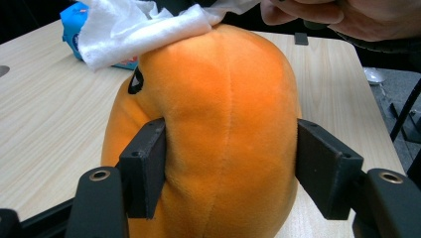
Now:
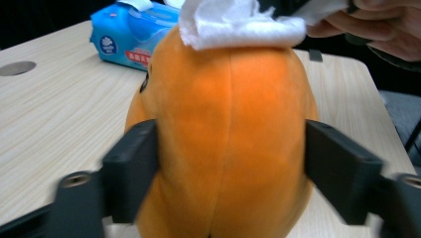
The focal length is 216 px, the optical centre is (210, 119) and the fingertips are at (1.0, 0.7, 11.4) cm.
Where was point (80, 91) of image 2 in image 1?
[56, 94]
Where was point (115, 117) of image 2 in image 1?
[90, 119]
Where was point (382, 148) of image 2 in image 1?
[366, 134]
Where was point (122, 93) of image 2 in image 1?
[98, 93]
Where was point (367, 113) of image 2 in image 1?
[352, 98]
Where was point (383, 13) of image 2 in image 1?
out of view
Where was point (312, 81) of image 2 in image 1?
[296, 66]
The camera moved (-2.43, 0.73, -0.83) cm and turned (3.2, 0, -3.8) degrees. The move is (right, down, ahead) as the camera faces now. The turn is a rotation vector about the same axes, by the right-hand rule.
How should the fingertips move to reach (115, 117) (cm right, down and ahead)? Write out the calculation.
Match in image 1: (90, 119)
Lens distortion: small
Without the rotation = (90, 119) rotated by (-3.2, 0, 3.8) degrees = (90, 123)
Shift in x = 90 − 115 = -25 px
Pixels from centre = 90 − 210 = -120 px
Depth = (focal length × move right − pixels from centre × move ahead) / shift = (216 × (-2.43) − (-120) × (-0.83)) / (-25) = (-524.88 − 99.6) / (-25) = -624.48 / (-25) = 25.0 cm
Right of the camera = (x − centre x) × depth / focal length = (115 − 210) × 25.0 / 216 = -11.0 cm
Down from the camera = (y − centre y) × depth / focal length = (117 − 119) × 25.0 / 216 = -0.2 cm
From the fingertips = (right, down, depth) − fingertips = (-11.0, -0.2, 25.0) − (1.0, 0.7, 11.4) = (-12.0, -0.9, 13.6) cm
Would the fingertips close on that exact spot? no
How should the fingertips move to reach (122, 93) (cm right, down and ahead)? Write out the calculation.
Match in image 1: (98, 93)
Lens distortion: small
Without the rotation = (98, 93) rotated by (-3.2, 0, 3.8) degrees = (100, 98)
Shift in x = 100 − 122 = -22 px
Pixels from centre = 100 − 210 = -110 px
Depth = (focal length × move right − pixels from centre × move ahead) / shift = (216 × (-2.43) − (-110) × (-0.83)) / (-22) = (-524.88 − 91.3) / (-22) = -616.18 / (-22) = 28.0 cm
Right of the camera = (x − centre x) × depth / focal length = (122 − 210) × 28.0 / 216 = -11.4 cm
Down from the camera = (y − centre y) × depth / focal length = (93 − 119) × 28.0 / 216 = -3.4 cm
From the fingertips = (right, down, depth) − fingertips = (-11.4, -3.4, 28.0) − (1.0, 0.7, 11.4) = (-12.4, -4.1, 16.6) cm
Would the fingertips close on that exact spot? no
